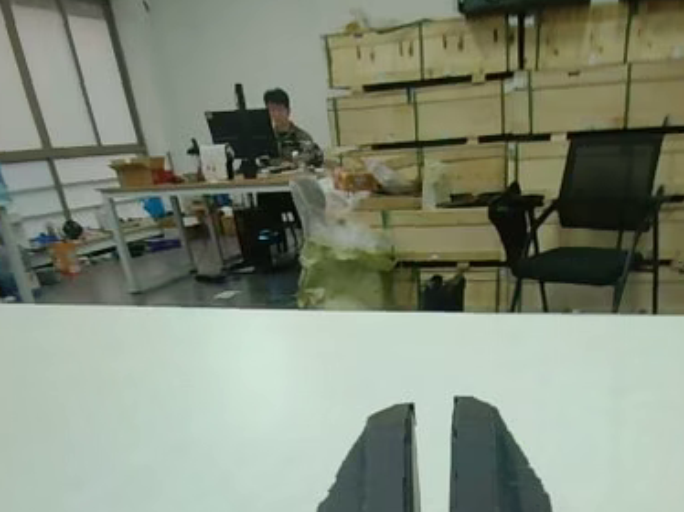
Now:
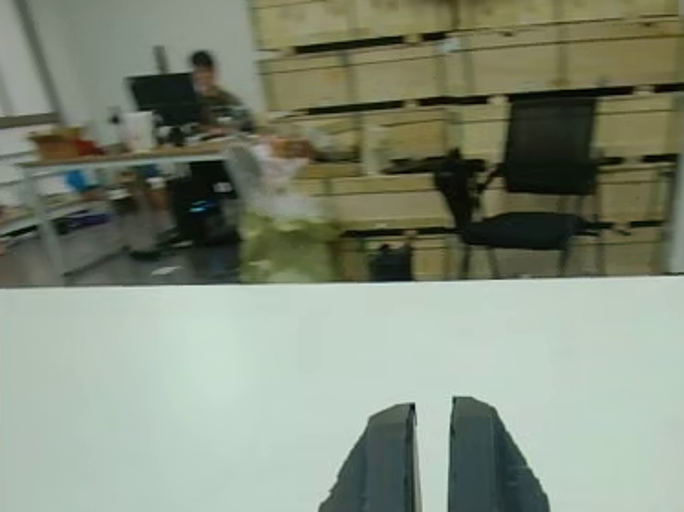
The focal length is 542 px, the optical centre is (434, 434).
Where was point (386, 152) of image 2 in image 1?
[446, 187]
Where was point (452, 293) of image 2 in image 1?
[500, 324]
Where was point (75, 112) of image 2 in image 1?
[158, 143]
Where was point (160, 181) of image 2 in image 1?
[229, 210]
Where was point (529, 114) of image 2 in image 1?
[589, 151]
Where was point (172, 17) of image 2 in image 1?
[252, 57]
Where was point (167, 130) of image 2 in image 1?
[239, 162]
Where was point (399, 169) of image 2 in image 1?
[457, 203]
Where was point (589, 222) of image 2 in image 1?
[646, 259]
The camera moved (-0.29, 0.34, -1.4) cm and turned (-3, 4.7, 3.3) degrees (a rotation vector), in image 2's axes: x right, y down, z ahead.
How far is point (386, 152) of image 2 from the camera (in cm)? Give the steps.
In image 1: (446, 187)
Lens distortion: small
Without the rotation = (446, 187) rotated by (3, -4.7, -3.3) degrees = (386, 152)
Parallax in x = 386 − 386 = 0 px, too small to triangulate
Estimated depth ≈ 286.6 cm
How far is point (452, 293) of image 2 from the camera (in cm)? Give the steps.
In image 1: (500, 324)
Lens distortion: small
Without the rotation = (500, 324) rotated by (3, -4.7, -3.3) degrees = (448, 293)
Parallax in x = 448 − 452 = -4 px, too small to triangulate
Estimated depth ≈ 59.2 cm
